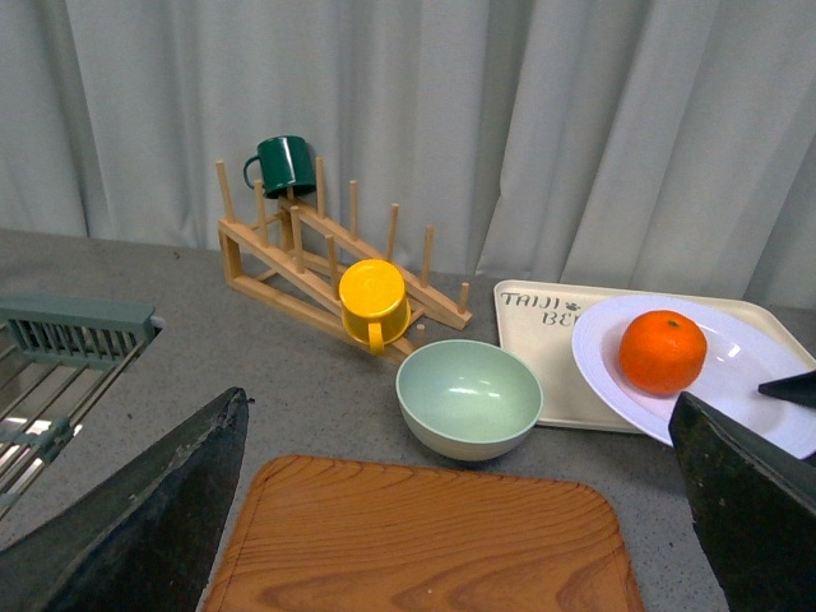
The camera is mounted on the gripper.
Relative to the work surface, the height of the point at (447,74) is 27.4 cm.
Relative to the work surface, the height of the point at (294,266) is 7.3 cm.
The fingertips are 30.2 cm off the work surface.
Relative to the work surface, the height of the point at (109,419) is 0.0 cm.
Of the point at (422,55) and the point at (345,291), the point at (422,55) is higher.
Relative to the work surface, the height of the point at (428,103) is 23.9 cm.
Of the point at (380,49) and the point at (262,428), the point at (380,49) is higher.
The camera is 37.3 cm above the work surface.
